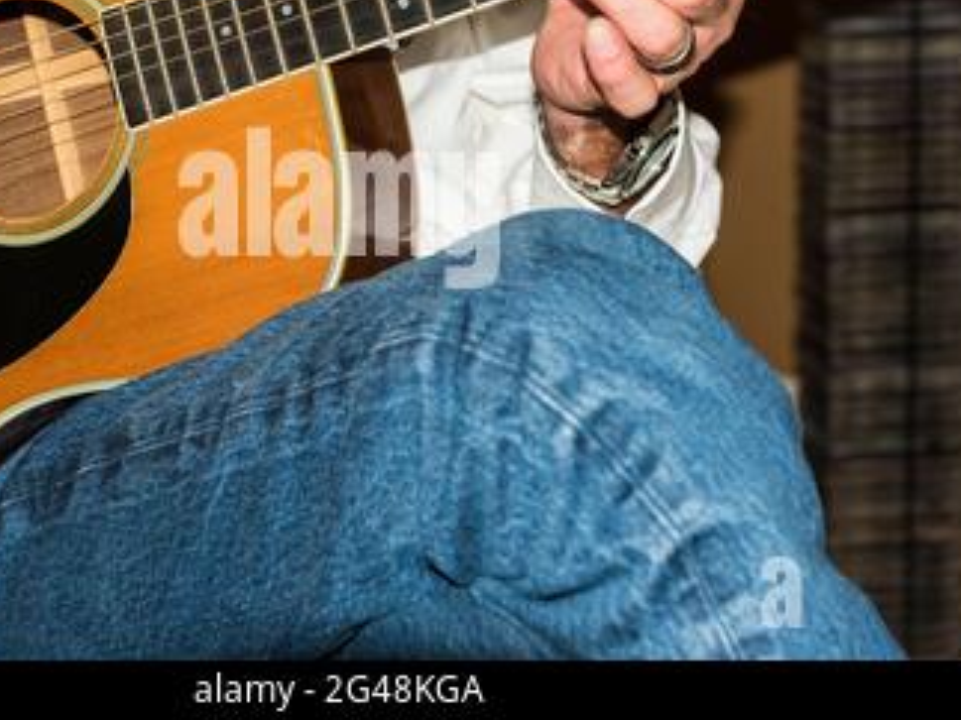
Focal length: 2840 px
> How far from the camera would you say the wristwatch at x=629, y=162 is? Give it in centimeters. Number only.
143.7
